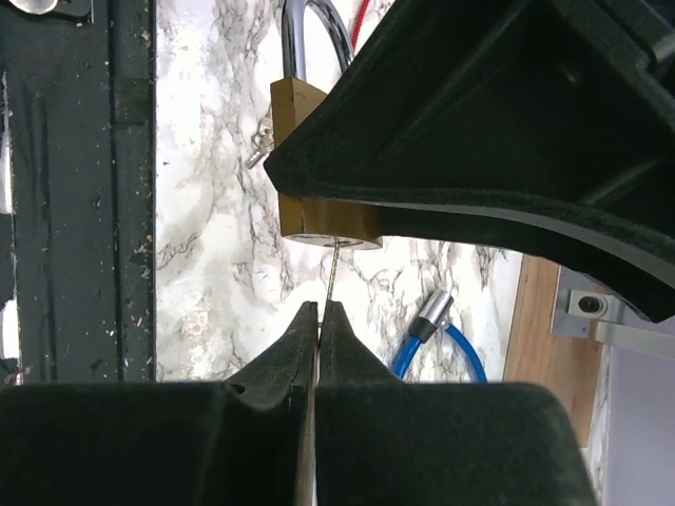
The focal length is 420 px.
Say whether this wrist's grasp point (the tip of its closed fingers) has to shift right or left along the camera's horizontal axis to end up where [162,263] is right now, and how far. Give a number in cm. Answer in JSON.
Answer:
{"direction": "left", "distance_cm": 13.3}

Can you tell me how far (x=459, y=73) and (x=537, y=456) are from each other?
8.3 cm

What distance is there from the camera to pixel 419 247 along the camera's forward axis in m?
0.459

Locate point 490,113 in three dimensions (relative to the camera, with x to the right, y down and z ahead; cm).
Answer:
(3.4, -3.2, 9.3)

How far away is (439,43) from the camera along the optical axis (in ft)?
0.325

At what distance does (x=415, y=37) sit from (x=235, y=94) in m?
0.278

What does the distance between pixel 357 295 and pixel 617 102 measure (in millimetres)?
353

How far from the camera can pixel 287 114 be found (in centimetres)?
12.8

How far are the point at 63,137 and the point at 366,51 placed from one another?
0.273m

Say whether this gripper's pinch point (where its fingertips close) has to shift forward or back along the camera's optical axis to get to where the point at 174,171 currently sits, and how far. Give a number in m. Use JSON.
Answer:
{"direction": "forward", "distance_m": 0.175}

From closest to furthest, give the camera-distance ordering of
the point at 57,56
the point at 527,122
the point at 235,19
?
the point at 527,122 → the point at 57,56 → the point at 235,19

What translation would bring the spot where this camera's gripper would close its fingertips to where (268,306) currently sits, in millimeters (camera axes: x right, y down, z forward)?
(-58, 26, 223)

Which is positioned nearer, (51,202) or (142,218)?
(51,202)

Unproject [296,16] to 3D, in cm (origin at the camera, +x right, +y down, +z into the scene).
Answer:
(-1.5, -8.3, 14.2)

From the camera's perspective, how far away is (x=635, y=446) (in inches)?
26.95

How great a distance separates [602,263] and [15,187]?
33.8 centimetres

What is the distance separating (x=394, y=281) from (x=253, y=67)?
248 millimetres

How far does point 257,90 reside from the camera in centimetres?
35.4

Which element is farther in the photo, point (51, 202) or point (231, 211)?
point (231, 211)

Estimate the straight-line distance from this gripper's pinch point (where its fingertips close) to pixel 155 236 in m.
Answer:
0.221

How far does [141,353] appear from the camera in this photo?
323 millimetres

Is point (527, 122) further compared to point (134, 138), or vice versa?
point (134, 138)

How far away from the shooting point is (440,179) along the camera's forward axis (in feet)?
0.325

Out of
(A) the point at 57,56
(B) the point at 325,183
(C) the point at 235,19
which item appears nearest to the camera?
(B) the point at 325,183

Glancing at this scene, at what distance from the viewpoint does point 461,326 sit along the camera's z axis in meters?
0.501

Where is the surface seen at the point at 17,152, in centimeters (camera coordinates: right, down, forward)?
(-21.5, -6.9, 27.3)

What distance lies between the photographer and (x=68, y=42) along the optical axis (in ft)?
0.930
